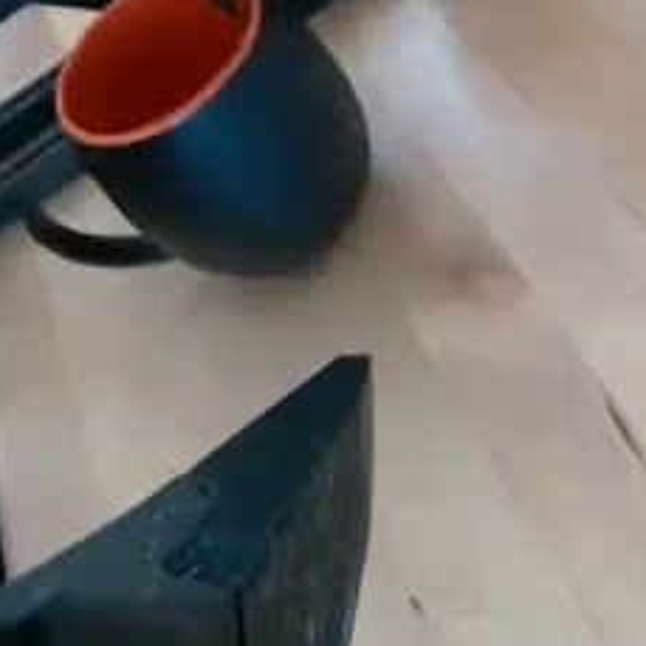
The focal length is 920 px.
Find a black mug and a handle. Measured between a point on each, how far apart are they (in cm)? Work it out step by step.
Black mug: pixel (210, 114), depth ~ 30.7 cm
Handle: pixel (91, 249), depth ~ 38.6 cm
Gap in the image plane ~ 8.4 cm
Depth gap = 38.6 - 30.7 = 7.9 cm
Straight-line distance = sqrt(gap in the image plane**2 + depth gap**2) = sqrt(8.4**2 + 7.9**2) = 11.5 cm
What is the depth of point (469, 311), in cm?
35.2
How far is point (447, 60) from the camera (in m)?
0.433
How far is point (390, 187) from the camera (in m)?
0.403
